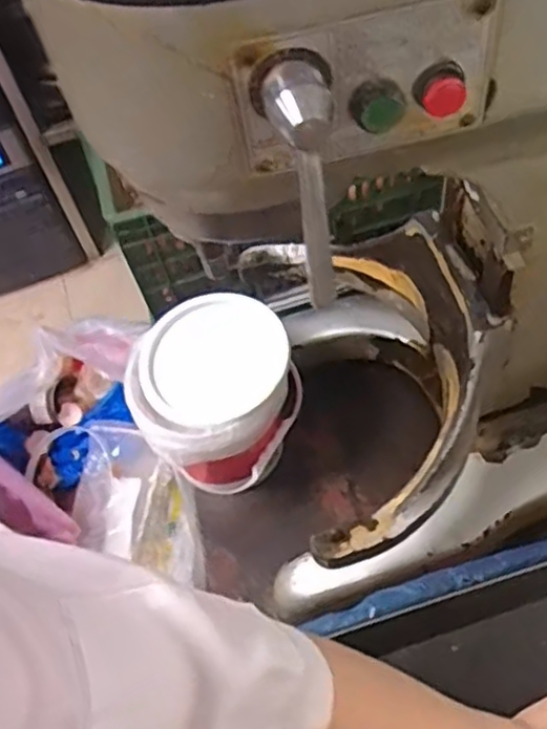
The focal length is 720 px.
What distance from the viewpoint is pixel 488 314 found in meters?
0.653

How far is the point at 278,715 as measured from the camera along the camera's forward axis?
33.2 centimetres

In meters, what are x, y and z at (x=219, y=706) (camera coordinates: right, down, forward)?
(-0.021, 0.140, 0.306)

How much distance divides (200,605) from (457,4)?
1.015ft

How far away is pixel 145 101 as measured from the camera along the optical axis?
0.367 metres

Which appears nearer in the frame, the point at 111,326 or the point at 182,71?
the point at 182,71

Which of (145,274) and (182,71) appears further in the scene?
(145,274)

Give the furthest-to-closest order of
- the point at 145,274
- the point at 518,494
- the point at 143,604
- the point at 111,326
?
the point at 111,326 → the point at 145,274 → the point at 518,494 → the point at 143,604

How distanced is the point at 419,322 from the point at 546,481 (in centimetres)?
23.8

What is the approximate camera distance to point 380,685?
0.392 meters

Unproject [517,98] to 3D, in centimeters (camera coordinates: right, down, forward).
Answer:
(14.2, -15.6, 40.2)

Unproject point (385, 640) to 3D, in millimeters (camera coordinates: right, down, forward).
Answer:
(78, 188, 500)

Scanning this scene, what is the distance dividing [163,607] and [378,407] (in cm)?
73.8

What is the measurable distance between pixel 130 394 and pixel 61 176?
92.5 cm

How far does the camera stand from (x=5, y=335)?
1.642 m

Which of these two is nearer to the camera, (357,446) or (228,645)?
(228,645)

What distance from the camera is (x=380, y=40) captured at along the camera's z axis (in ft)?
1.142

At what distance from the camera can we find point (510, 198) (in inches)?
21.38

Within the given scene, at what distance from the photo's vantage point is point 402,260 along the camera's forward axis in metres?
0.792

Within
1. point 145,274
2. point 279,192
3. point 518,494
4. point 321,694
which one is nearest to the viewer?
point 321,694

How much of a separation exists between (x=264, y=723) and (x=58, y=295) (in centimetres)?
150.5

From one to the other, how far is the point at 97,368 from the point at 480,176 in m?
0.910

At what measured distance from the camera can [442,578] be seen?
510 mm
